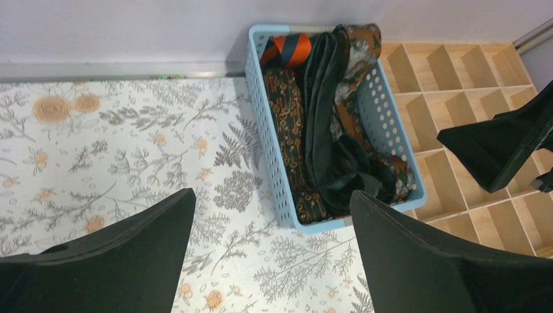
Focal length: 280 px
(1) The spot at 389,298 further away than the floral tablecloth at pixel 117,150? Return a boolean.
Solution: false
(2) Which is closer: the spot at 483,25, the spot at 152,63?
Solution: That's the spot at 152,63.
(3) closer to camera: the spot at 240,208 or the spot at 372,120?
Solution: The spot at 240,208 sits closer.
